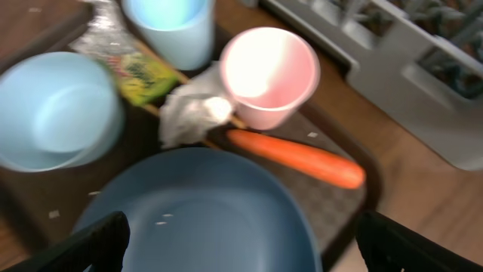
Q: Cutting away the image from the bottom up, is the pink cup gone before the carrot?
A: no
Q: If the image were cropped to keep only x < width / 2, would the carrot be cut out?
A: yes
Q: If the carrot switched sides relative to the gripper, would it end up on the camera's left?
A: yes
